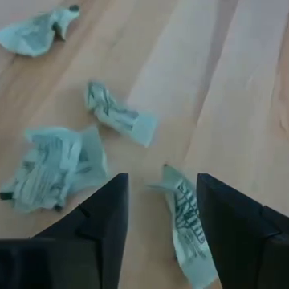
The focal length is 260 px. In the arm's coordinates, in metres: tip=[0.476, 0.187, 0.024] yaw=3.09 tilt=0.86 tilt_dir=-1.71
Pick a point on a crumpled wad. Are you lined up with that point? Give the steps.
Crumpled wad: at (50, 165)
Going straight down, the gripper lands at: (157, 208)
Offset right in the image ~ -0.052 m
Offset up in the image ~ 0.011 m
Image right, in the arm's axes = (cos(yaw), sin(yaw)) = (cos(3.09), sin(3.09)) = (-0.999, 0.052)
Image up, in the arm's axes = (-sin(yaw), cos(yaw)) = (-0.052, -0.999)
Move = offset right * image right + offset up * image up = -0.052 * (-0.999, 0.052) + 0.011 * (-0.052, -0.999) = (0.051, -0.014) m
Target = tip + move = (0.476, 0.187) + (0.051, -0.014) = (0.527, 0.173) m
Distance to move = sqrt(0.051**2 + (-0.014)**2) = 0.053 m
Lined up (within 0.02 m)? 0.053 >= 0.02, so no
